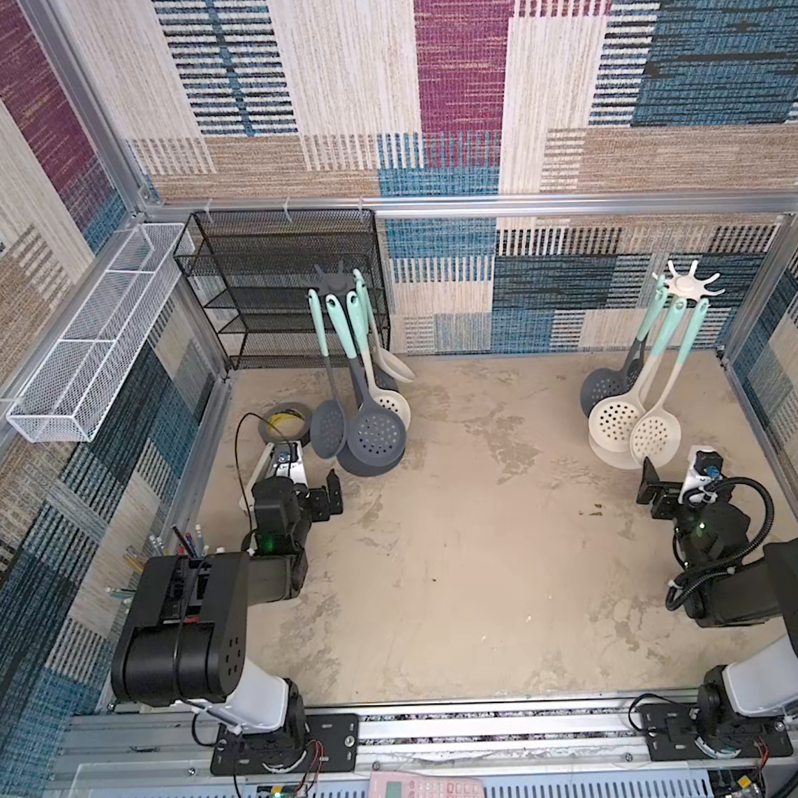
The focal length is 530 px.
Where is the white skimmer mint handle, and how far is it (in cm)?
(395, 366), 106.5 cm
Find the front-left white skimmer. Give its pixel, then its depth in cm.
(390, 405), 95.5 cm
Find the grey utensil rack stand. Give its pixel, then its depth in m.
(336, 283), 0.762 m
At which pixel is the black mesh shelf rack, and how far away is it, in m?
(253, 269), 1.082 m
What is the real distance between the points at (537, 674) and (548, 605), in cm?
11.0
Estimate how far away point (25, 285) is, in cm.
70.4
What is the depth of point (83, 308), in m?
0.765
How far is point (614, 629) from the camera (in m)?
0.849
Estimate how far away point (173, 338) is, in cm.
107.6
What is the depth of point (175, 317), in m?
1.085
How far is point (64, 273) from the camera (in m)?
0.775
